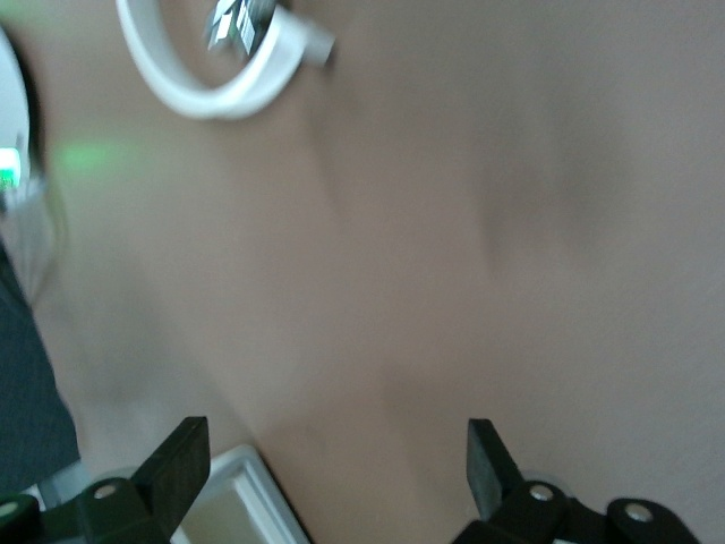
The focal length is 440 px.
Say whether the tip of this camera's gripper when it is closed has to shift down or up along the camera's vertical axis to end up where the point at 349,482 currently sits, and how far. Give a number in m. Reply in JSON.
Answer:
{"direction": "down", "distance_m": 0.094}

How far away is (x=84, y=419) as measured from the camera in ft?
1.989

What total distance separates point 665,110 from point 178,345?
40.7 cm

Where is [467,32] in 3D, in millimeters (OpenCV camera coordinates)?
(47, -113, 201)

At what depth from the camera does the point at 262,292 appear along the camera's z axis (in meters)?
0.329

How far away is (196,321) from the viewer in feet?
1.273

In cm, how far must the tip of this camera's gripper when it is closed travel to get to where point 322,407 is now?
16.9

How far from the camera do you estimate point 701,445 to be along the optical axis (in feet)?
0.636

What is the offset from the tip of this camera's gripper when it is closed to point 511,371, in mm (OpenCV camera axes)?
(88, -12, 70)

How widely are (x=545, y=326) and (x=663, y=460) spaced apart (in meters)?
0.080

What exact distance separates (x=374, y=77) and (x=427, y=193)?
0.222ft

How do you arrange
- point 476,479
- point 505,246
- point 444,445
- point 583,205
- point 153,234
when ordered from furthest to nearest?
point 153,234 → point 444,445 → point 505,246 → point 583,205 → point 476,479

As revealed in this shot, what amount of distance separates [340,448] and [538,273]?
202 mm

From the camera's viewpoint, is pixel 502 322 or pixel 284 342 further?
pixel 284 342

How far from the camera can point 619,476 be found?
21.8 centimetres

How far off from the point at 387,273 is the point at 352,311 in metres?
0.040

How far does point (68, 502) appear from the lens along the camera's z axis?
10.7 cm

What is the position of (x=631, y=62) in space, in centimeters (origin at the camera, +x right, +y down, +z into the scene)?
(10.4, -8.4, 17.1)

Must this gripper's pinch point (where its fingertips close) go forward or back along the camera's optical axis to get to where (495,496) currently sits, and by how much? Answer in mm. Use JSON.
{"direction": "back", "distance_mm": 45}

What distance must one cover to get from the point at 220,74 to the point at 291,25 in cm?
8.3

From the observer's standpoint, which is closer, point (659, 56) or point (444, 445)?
point (659, 56)

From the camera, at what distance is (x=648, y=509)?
9.6 centimetres

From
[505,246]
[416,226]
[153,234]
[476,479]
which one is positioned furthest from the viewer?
[153,234]

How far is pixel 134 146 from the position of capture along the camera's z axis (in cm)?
36.9

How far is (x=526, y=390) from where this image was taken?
0.765 feet

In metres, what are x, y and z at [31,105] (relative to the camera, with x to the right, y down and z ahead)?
(-0.344, -0.175, 0.448)

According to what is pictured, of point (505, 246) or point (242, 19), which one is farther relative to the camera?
point (242, 19)
